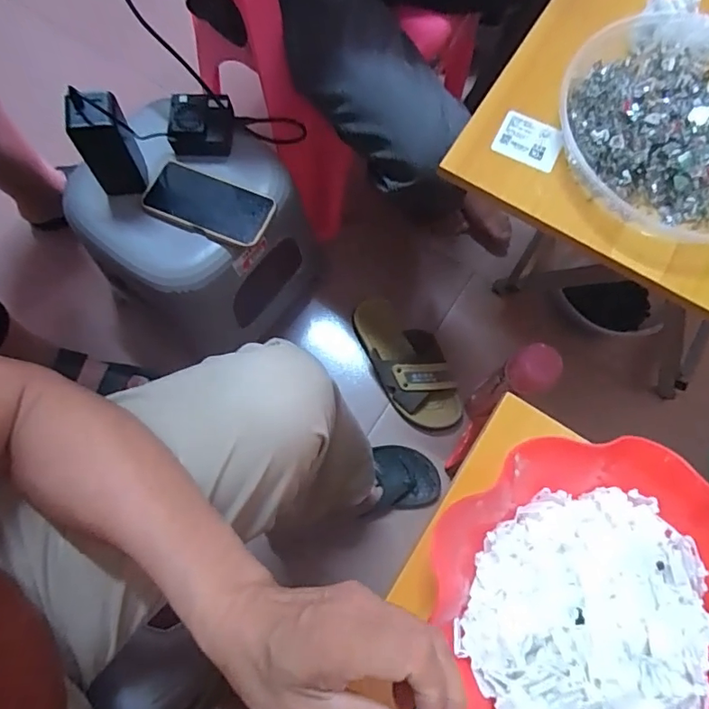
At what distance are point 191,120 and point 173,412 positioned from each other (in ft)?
1.43

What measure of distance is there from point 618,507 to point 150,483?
0.32 m

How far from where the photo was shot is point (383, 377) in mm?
901

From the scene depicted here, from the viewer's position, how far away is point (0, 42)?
3.934 feet

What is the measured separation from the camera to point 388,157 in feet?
1.96

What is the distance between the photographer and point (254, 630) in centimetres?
28.5

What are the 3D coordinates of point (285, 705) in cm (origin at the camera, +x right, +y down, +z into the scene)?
(-3.6, 18.1, 26.8)

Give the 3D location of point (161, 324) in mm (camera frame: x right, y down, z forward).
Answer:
(-360, -57, 973)

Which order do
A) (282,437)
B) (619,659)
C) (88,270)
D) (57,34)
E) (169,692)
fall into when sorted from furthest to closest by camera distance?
(57,34) > (88,270) > (169,692) > (282,437) > (619,659)

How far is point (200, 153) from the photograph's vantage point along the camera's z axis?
699 mm

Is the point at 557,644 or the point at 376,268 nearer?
the point at 557,644

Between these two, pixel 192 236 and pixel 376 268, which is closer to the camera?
pixel 192 236

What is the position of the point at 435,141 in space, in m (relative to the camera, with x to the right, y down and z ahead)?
(0.087, -0.230, 0.561)

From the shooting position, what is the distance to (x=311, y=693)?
265 mm

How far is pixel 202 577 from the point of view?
316mm

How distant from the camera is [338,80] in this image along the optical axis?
0.60 meters

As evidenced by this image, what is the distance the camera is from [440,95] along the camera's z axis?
0.58 metres

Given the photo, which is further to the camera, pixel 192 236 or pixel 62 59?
pixel 62 59

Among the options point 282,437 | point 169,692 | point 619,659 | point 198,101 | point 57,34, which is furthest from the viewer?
point 57,34

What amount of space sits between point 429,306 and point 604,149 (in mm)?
540

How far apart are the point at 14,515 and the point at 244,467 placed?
7.12 inches

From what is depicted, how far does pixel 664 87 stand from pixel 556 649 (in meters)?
0.51

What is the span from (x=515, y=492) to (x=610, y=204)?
0.28 metres
